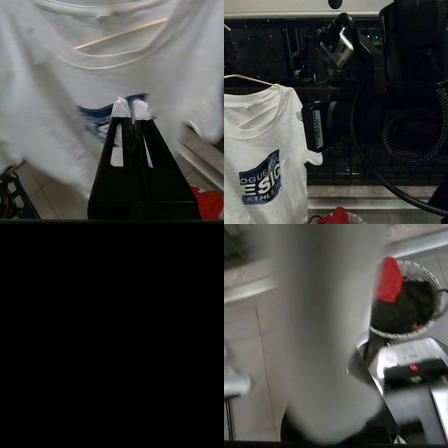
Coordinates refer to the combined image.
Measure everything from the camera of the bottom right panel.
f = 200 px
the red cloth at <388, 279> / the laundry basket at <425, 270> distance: 0.168 metres
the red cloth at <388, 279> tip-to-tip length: 0.186 metres
